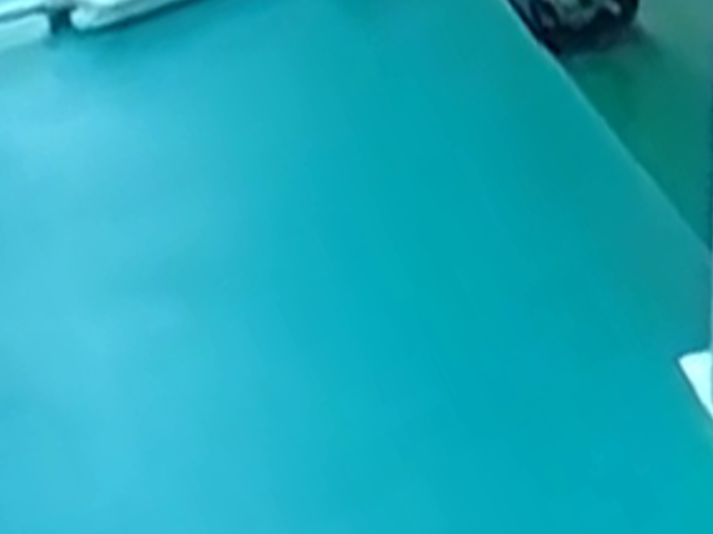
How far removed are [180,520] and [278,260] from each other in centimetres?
12.4

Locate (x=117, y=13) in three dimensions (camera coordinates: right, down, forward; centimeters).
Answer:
(-11.2, -12.0, 95.5)

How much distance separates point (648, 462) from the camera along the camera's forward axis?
58.8cm

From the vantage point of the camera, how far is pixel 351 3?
3.338ft

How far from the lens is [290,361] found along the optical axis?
25.39 inches

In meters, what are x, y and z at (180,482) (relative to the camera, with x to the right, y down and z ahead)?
(-0.052, 0.065, 0.611)

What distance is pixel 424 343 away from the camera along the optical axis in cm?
64.0

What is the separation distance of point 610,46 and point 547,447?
1.201 feet

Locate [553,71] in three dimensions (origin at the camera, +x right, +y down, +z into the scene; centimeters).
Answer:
(9.0, -9.0, 90.4)

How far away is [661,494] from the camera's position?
1.891 ft

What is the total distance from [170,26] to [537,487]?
46.0 cm

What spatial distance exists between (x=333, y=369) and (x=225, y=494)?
62 mm

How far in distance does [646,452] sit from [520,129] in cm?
31.0

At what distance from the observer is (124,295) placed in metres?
0.696

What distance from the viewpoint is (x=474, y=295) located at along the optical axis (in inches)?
27.26

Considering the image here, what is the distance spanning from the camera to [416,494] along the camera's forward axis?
574 mm

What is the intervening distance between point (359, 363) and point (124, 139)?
247 millimetres

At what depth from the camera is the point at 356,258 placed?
706 mm
